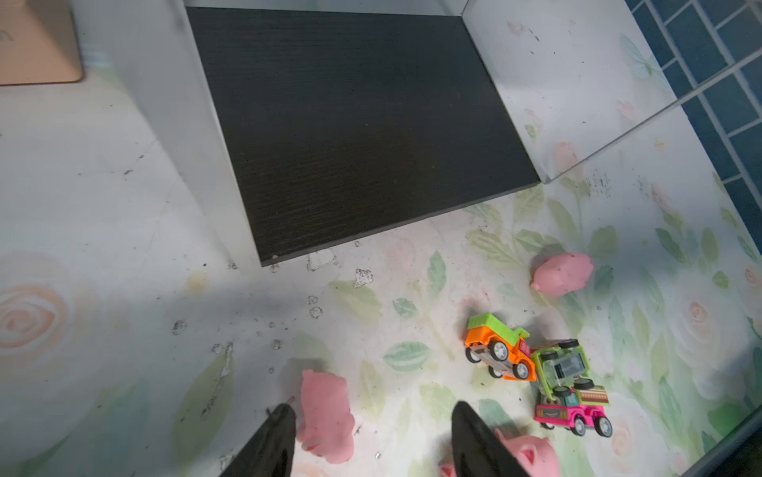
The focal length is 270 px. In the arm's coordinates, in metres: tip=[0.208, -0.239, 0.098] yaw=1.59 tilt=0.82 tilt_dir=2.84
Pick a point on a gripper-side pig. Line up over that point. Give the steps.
Gripper-side pig: at (325, 413)
Spot straight below the gripper: (336, 383)
Error right in the picture: about -0.006 m
Error up in the picture: about -0.013 m
Picture right, in the arm's axes = (cos(yaw), sin(yaw)) = (cos(1.59), sin(1.59)) = (-0.019, 1.000)
Picture up, in the arm's axes = (-sin(yaw), cos(yaw)) = (-1.000, -0.019)
Move = error right * picture right + error up * picture up = -0.006 * (-0.019, 1.000) + (-0.013) * (-1.000, -0.019) = (0.013, -0.006) m
Target = tip + move = (0.208, -0.239) + (0.013, -0.006) = (0.221, -0.245) m
Distance to move = sqrt(0.013^2 + (-0.006)^2) = 0.014 m
Lined up before the move (within 0.02 m)? 0.014 < 0.02, so yes
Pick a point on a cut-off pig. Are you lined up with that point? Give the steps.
Cut-off pig: at (531, 453)
Spot straight below the gripper: (336, 383)
Error right in the picture: about 0.128 m
Error up in the picture: about -0.044 m
Picture right, in the arm's axes = (cos(yaw), sin(yaw)) = (cos(1.59), sin(1.59)) = (-0.019, 1.000)
Picture up, in the arm's axes = (-sin(yaw), cos(yaw)) = (-1.000, -0.019)
Move = error right * picture right + error up * picture up = 0.128 * (-0.019, 1.000) + (-0.044) * (-1.000, -0.019) = (0.042, 0.129) m
Target = tip + move = (0.208, -0.239) + (0.042, 0.129) = (0.250, -0.110) m
Distance to move = sqrt(0.042^2 + 0.129^2) = 0.136 m
Lined up (within 0.02 m)? 0.136 >= 0.02, so no
